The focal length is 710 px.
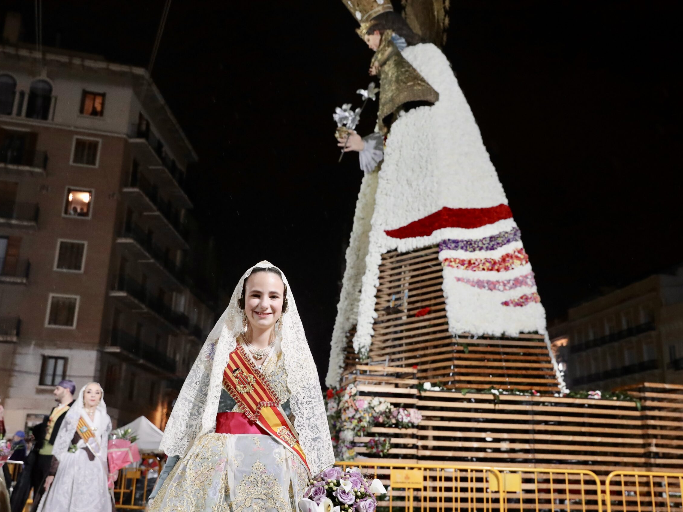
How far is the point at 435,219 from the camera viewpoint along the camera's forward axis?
995 centimetres

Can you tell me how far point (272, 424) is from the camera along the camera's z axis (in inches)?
114

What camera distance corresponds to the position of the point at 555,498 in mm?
8362

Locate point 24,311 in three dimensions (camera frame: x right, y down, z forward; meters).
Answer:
(-6.51, 1.15, 14.65)

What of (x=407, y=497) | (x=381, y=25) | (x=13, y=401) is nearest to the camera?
(x=407, y=497)

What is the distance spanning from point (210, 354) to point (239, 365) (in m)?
0.15

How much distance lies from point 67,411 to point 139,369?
10.6 metres

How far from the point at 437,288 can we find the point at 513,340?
1.24m

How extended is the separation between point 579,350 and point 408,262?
783 centimetres

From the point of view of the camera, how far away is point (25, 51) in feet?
50.9

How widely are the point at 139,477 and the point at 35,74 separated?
9226 millimetres

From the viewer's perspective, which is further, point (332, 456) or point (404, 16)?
point (404, 16)

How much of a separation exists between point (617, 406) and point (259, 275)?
23.3ft

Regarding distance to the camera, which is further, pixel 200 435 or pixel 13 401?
pixel 13 401

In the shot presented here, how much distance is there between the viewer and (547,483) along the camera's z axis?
27.3ft

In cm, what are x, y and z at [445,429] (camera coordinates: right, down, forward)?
(128, 213, 865)

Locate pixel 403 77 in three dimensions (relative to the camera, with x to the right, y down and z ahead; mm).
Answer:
(928, -2664, 10534)

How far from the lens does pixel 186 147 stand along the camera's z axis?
694 inches

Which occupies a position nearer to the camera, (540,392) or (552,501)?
(552,501)

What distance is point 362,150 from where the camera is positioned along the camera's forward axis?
1104cm

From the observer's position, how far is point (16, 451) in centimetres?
824

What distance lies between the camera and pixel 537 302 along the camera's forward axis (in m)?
9.67

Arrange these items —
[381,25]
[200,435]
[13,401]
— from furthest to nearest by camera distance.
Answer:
1. [13,401]
2. [381,25]
3. [200,435]
